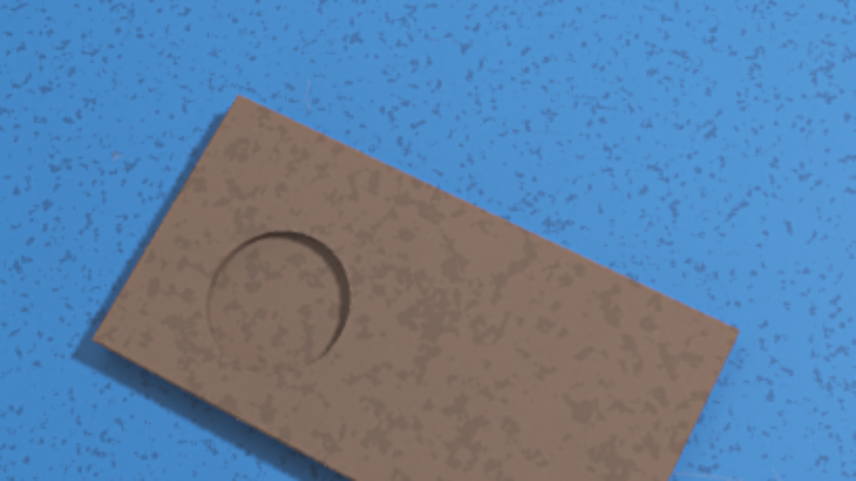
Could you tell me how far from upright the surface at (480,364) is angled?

about 90 deg

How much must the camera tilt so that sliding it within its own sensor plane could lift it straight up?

about 72 deg

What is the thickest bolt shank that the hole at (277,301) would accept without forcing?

about 3 cm

